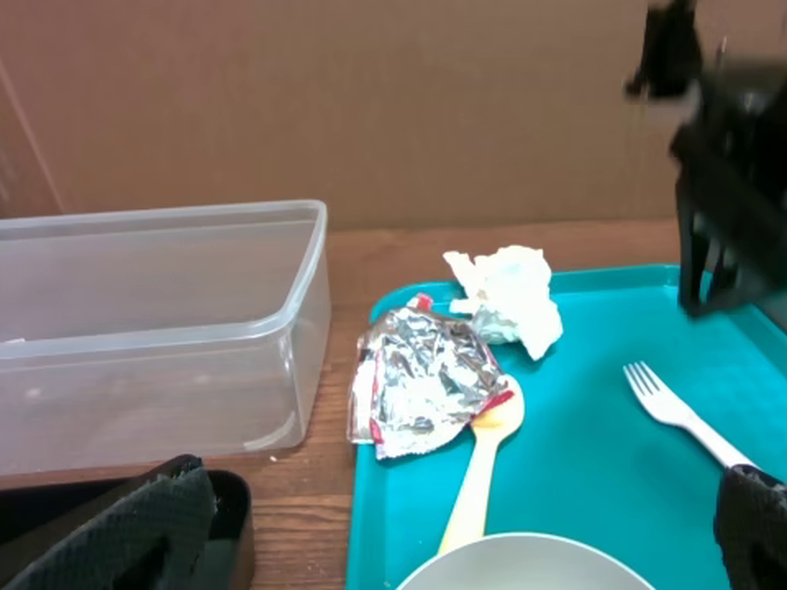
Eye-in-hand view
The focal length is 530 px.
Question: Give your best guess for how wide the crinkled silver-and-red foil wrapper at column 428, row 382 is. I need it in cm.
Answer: I'd put it at 9.3 cm.

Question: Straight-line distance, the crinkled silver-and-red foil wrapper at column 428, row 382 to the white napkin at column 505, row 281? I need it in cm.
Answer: 10.6 cm or so.

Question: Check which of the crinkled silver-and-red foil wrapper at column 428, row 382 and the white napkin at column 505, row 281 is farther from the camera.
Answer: The white napkin, it's more distant.

